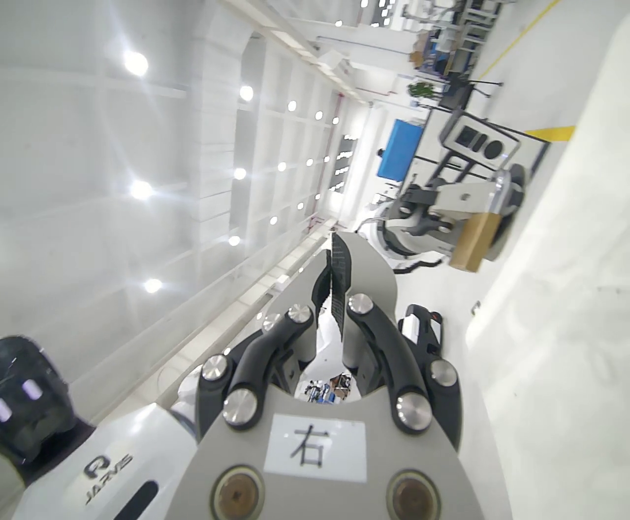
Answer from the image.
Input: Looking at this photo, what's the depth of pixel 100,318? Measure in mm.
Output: 3516 mm
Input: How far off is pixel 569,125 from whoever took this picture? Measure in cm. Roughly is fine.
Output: 139 cm
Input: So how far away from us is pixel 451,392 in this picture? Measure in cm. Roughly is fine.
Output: 6 cm
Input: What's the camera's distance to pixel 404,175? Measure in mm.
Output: 1854 mm
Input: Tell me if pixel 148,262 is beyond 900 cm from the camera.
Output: no
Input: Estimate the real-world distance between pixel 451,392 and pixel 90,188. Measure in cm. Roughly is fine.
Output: 422 cm
